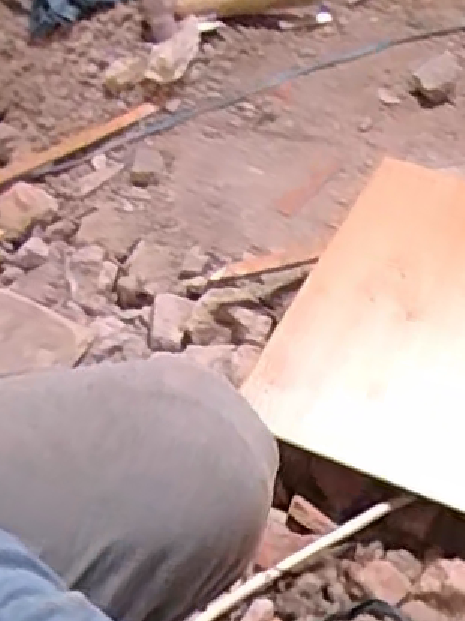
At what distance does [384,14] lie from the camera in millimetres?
1283

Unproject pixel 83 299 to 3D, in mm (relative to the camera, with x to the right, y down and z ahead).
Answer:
(-165, -13, 961)

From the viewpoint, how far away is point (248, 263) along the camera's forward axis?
90.9 cm

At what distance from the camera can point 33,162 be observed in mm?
1120

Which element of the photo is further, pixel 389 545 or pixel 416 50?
pixel 416 50

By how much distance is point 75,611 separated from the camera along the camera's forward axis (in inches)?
12.85

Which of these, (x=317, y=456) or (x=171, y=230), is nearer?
(x=317, y=456)

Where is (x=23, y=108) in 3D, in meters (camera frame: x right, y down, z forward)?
(-0.290, -0.281, 1.208)

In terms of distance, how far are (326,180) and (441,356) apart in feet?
1.11

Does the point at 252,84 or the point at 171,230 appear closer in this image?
the point at 171,230

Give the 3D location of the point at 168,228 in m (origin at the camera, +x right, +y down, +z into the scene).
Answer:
(-0.074, -0.095, 1.001)

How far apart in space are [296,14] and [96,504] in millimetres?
1039

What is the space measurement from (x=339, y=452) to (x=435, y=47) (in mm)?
747

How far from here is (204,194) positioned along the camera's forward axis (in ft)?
3.36

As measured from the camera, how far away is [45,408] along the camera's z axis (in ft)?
1.26

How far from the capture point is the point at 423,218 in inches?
35.37

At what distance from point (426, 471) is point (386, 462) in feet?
0.11

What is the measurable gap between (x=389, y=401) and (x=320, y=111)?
20.29 inches

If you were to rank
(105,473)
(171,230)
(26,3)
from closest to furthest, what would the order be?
(105,473)
(171,230)
(26,3)

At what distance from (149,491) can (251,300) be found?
1.778ft

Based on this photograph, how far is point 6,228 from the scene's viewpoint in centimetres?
104.2

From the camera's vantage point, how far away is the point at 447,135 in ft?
3.43

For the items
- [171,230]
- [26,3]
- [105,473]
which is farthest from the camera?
[26,3]
